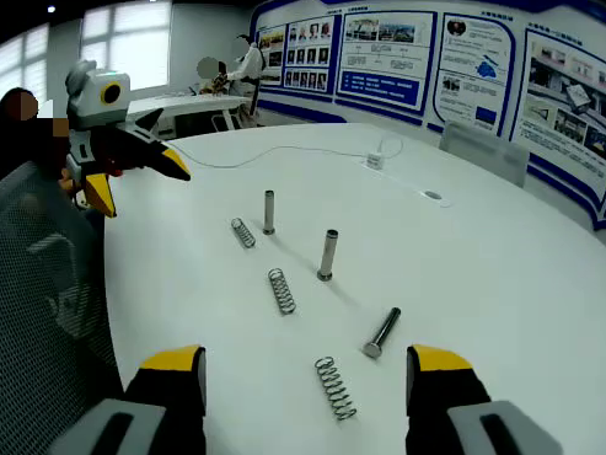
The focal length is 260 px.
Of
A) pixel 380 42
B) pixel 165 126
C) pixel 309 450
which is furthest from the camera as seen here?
pixel 165 126

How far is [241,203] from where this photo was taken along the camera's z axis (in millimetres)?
406

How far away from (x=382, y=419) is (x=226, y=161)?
0.565 metres

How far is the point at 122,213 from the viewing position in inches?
13.80

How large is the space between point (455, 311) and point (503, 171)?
0.965 meters

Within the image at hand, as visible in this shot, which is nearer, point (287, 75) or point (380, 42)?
point (380, 42)

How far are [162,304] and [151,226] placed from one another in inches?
6.05

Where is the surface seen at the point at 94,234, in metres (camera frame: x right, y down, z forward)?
(-0.296, 0.010, 0.280)

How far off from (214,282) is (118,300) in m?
0.110

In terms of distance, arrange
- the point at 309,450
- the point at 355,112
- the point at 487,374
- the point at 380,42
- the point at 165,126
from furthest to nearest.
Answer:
the point at 165,126
the point at 355,112
the point at 380,42
the point at 487,374
the point at 309,450

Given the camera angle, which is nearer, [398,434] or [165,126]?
[398,434]

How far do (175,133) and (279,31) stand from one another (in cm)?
227.3

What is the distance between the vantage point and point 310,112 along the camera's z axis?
10.780 ft

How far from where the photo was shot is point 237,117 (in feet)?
7.889

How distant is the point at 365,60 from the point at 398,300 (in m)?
2.802

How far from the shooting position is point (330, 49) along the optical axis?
102.86 inches

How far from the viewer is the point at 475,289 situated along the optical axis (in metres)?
0.271

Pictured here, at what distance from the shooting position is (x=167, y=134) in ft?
11.494

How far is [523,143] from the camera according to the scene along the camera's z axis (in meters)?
1.359

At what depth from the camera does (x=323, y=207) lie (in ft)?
1.366

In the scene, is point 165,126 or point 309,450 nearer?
point 309,450

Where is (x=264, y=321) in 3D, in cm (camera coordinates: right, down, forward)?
(-3.4, 8.5, 22.2)

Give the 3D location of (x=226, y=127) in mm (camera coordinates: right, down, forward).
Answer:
(-724, -948, 2258)
